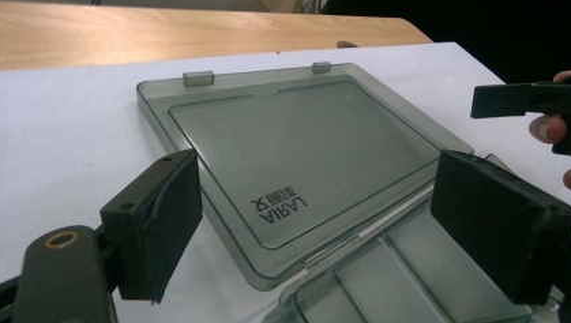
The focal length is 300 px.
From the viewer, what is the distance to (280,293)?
0.450ft

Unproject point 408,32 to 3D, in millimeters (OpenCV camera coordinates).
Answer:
(210, -222, 502)

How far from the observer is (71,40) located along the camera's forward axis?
21.4 centimetres

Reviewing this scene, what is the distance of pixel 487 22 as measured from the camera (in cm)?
82.4

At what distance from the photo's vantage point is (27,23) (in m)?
0.21

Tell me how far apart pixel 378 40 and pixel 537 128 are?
0.28 meters

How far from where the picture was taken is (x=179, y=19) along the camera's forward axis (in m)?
0.28

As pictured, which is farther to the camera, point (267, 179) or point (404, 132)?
point (404, 132)

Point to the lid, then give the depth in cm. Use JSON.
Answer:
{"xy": [304, 141], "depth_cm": 20.8}

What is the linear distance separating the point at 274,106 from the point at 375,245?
118 millimetres

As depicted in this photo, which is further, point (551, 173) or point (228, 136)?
point (551, 173)

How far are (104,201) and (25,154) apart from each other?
42mm

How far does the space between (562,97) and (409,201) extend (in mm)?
124

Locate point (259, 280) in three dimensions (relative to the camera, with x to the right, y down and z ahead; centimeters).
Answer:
(-1.2, 5.4, 13.5)

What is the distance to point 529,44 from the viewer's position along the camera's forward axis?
750 millimetres

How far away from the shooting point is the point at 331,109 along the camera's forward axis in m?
0.24

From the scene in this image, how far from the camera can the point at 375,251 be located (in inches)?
6.76

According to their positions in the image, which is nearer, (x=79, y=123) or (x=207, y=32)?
(x=79, y=123)
